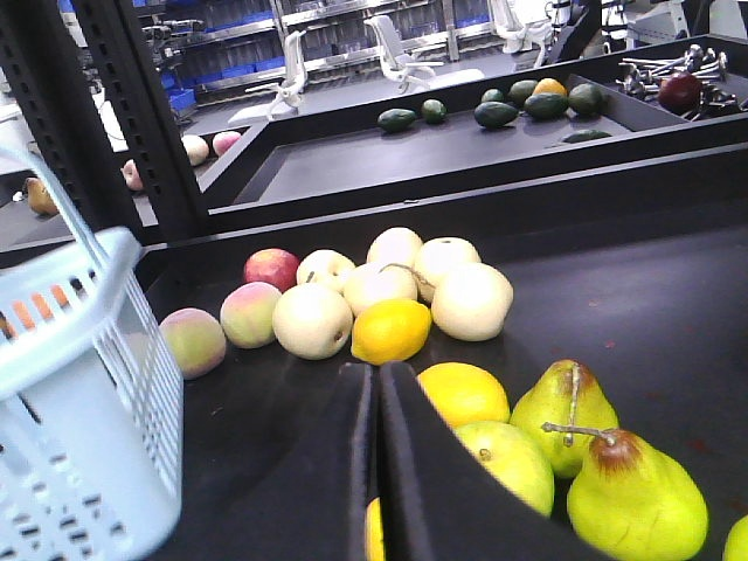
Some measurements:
Project the fingertip-to-basket near <91, 379> vector onto the approach axis: how long is it?
Something like 17.0 centimeters.
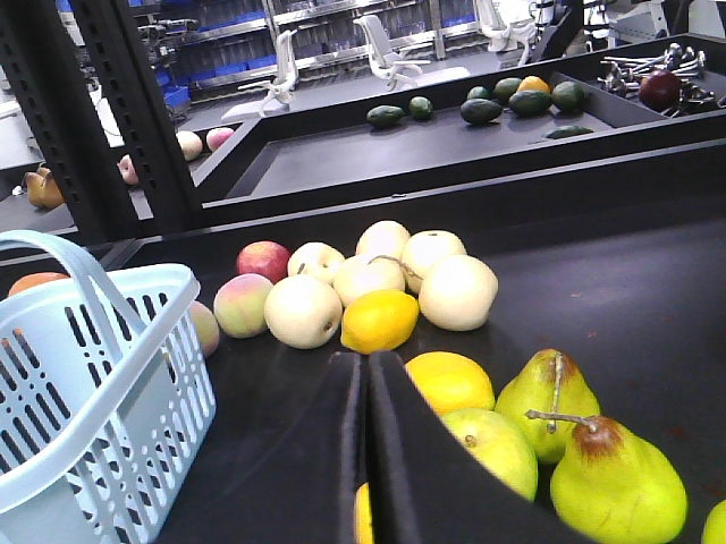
Project the fingertip-to-basket near <107, 397> vector onto the approach axis: how long is it?
Something like 20.0 centimeters.
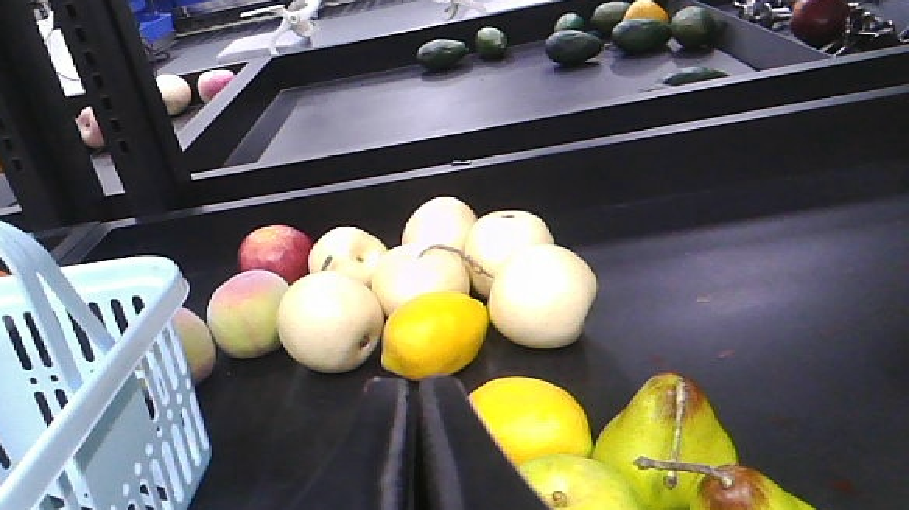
Project the fingertip-to-basket near <63, 450> vector onto the approach axis: how long is it?
Something like 20.0 centimeters.
